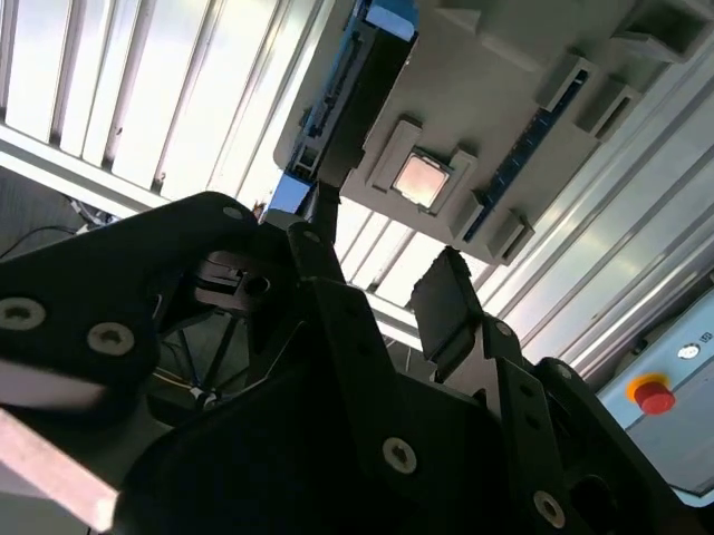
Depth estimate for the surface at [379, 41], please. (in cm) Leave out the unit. 15.7
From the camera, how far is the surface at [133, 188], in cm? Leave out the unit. 35.7
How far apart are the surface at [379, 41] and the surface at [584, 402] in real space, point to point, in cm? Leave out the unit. 13.2
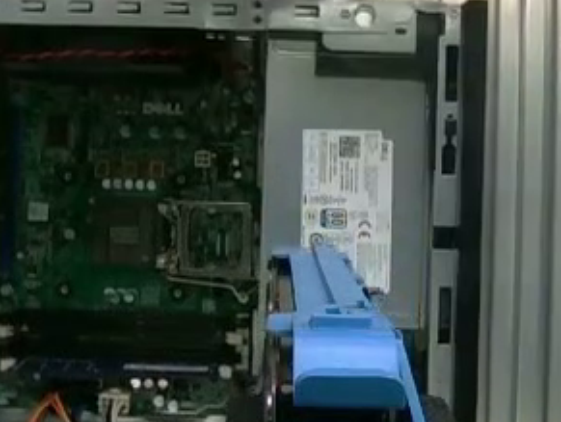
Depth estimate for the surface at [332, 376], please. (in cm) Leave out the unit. 12.6
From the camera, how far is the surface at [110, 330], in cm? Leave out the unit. 50.7
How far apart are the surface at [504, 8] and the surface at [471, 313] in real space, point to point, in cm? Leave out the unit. 25.4
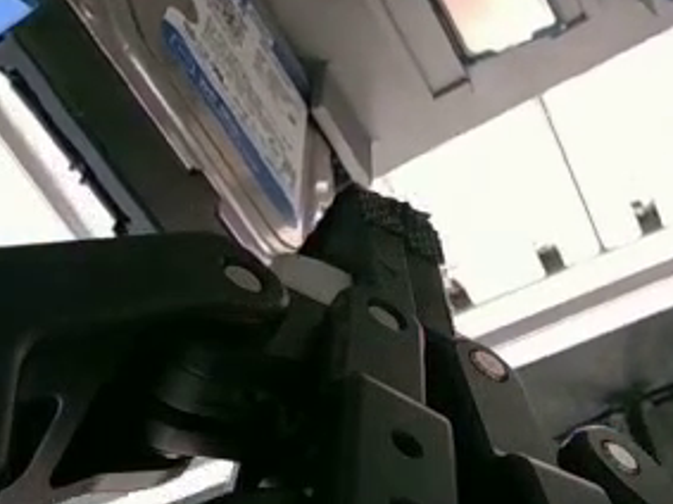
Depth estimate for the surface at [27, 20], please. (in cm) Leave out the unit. 17.5
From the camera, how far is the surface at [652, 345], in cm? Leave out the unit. 140.6
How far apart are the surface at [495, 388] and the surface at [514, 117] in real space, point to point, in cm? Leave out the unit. 24.2
